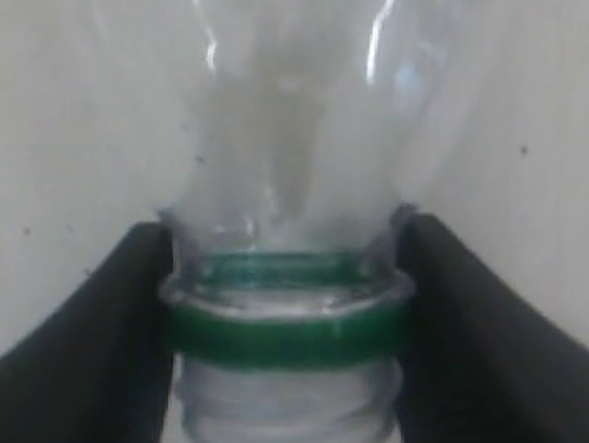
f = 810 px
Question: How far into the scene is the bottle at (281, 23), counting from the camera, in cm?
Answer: 12.4

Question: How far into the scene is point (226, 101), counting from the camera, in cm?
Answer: 12.8

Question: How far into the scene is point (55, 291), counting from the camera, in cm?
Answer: 14.6

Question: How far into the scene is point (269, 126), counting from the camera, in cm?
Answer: 12.6

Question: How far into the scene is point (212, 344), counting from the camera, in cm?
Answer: 10.3

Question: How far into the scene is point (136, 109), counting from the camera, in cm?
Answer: 13.5

